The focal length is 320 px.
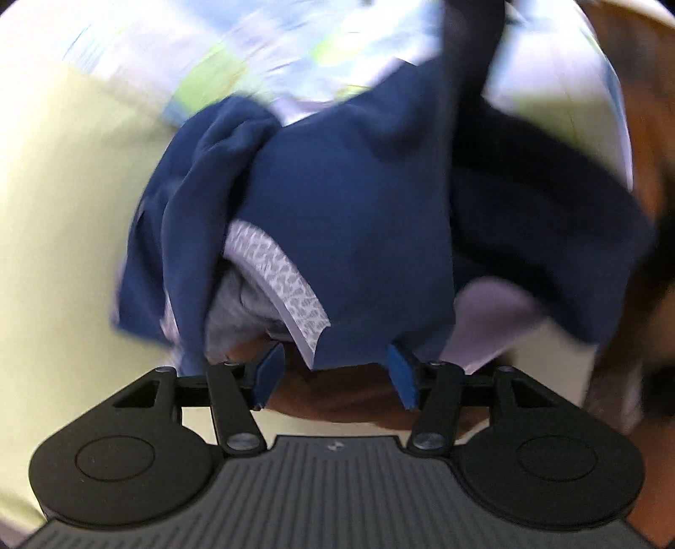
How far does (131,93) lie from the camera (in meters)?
0.329

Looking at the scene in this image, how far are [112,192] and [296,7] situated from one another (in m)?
0.471

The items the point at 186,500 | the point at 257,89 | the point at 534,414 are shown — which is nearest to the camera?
the point at 186,500

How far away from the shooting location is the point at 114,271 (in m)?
0.368

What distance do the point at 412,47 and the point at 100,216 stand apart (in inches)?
23.38

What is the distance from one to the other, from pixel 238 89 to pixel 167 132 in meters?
0.125

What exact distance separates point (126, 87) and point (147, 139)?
0.092 meters

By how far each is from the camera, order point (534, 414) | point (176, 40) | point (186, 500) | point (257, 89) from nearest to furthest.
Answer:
point (186, 500) → point (534, 414) → point (176, 40) → point (257, 89)

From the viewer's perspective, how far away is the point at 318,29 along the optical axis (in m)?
0.494

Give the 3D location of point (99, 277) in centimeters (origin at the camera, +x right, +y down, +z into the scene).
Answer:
(-34.1, 0.4, 35.3)

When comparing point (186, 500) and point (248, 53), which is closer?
point (186, 500)

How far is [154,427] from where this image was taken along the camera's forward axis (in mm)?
57

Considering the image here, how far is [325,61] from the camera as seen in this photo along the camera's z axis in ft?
1.696

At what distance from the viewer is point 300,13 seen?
1.477 feet

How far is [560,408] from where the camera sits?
0.062 metres

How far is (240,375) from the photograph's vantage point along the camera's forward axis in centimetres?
9.8

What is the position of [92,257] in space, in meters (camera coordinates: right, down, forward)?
(-0.346, -0.024, 0.343)

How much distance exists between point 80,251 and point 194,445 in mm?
436

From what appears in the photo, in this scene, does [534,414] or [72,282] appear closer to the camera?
[534,414]

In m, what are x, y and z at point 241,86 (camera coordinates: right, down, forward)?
(-0.150, -0.288, 0.407)

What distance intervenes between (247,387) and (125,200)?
41.5 centimetres

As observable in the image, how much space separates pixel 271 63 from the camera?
43.7cm
